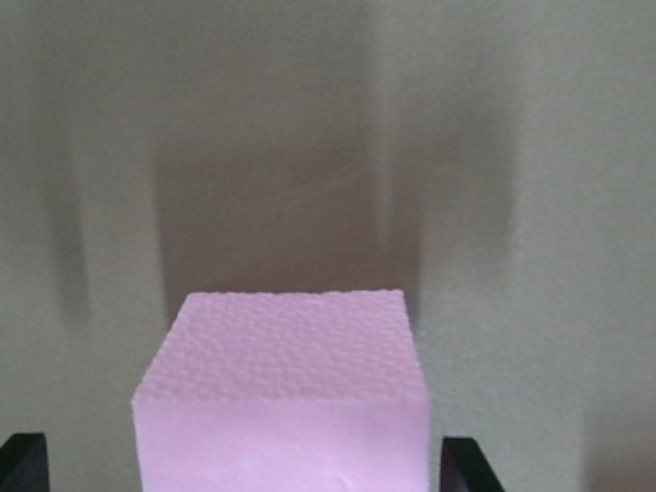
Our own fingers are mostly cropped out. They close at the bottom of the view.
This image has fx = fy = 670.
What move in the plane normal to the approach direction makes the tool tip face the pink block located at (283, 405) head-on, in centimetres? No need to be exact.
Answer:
1 to the right / 3 up
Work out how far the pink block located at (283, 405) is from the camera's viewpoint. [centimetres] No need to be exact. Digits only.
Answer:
13
